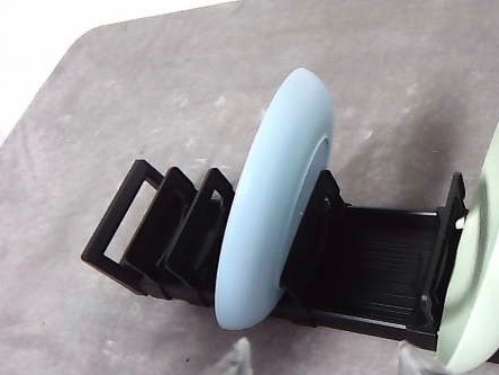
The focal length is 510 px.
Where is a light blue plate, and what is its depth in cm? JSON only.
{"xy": [289, 151], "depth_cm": 29.9}
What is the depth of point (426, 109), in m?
0.509
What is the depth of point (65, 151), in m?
0.745
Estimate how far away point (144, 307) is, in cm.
52.9
